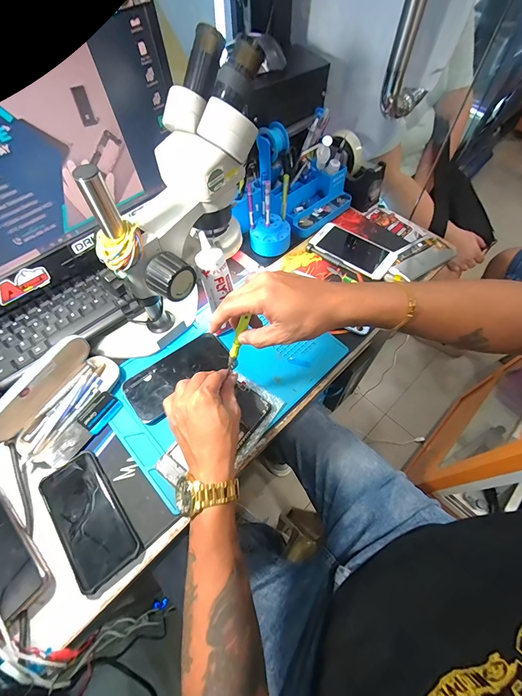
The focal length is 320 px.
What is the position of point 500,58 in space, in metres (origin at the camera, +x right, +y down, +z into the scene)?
(1.121, -1.355, 1.499)

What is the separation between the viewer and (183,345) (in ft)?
1.710

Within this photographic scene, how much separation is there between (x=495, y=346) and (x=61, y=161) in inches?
21.32

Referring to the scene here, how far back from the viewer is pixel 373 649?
1.060ft

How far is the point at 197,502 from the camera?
0.332 metres

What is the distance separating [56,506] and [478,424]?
3.044ft

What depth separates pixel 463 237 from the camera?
85.7 centimetres

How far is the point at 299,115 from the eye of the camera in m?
0.611

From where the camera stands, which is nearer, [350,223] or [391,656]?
[391,656]

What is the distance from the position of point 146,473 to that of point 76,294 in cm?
29.4

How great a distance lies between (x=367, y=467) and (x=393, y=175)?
0.706m

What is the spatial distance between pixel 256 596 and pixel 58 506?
1.068 feet

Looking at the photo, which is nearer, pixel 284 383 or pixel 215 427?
pixel 215 427

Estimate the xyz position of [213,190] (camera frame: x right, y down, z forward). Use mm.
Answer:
(-58, -190, 386)

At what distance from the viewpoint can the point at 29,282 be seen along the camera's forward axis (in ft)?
1.456

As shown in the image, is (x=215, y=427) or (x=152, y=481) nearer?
(x=215, y=427)

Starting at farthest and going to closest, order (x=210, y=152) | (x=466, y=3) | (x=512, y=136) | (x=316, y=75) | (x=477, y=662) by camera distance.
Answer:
(x=512, y=136) > (x=316, y=75) > (x=466, y=3) > (x=210, y=152) > (x=477, y=662)

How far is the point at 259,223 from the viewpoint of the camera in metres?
0.579

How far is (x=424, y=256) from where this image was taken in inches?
23.47

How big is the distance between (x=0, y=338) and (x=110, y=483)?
266mm

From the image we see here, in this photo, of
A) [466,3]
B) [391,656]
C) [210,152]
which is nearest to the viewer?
[391,656]

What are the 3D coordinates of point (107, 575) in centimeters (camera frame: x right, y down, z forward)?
(-17.1, 25.3, 35.6)

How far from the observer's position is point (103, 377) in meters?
0.483
